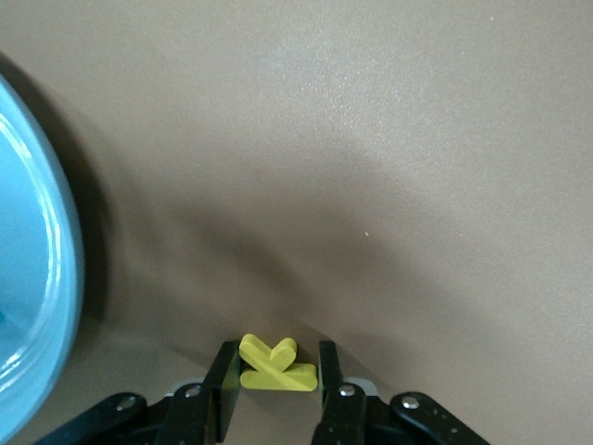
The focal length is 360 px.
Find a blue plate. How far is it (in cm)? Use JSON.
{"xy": [36, 305], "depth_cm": 15.2}
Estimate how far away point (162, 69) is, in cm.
13.6
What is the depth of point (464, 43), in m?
0.129
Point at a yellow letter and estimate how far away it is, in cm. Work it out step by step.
Pixel: (273, 362)
Edge pixels: (245, 361), (313, 364)
Size in the image = √((313 - 245)² + (364 - 361)²) = 68 px
Physical size ≈ 3.0 cm
Depth = focal length · physical size / size in the image = 360 · 3.0 / 68 = 15.9 cm
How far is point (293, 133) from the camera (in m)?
0.138
